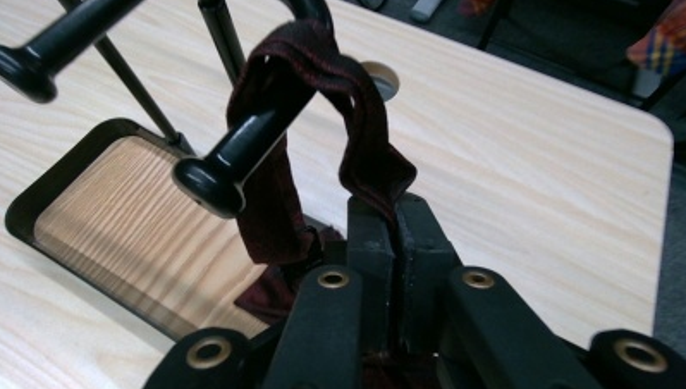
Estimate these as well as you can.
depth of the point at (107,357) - 22.4 cm
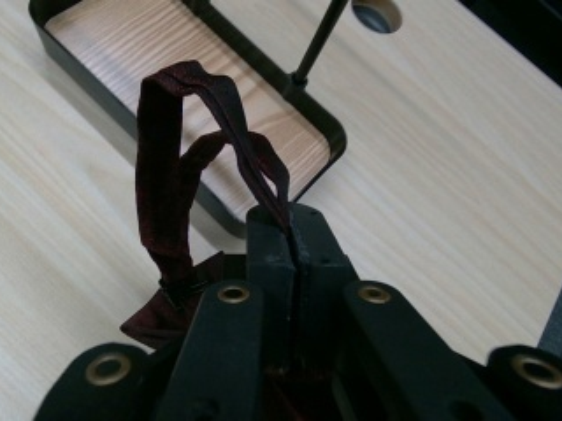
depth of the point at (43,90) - 23.1 cm
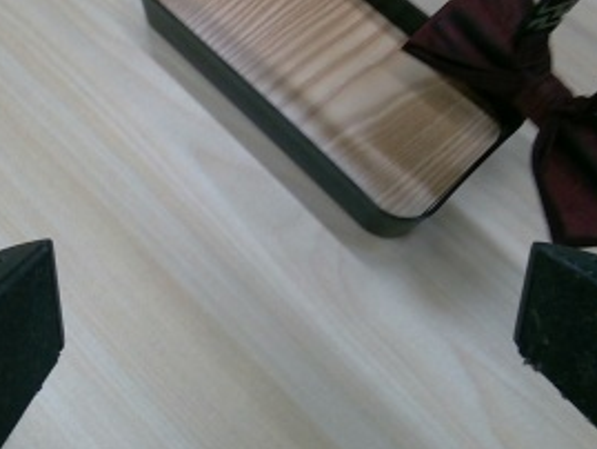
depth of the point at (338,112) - 25.8 cm
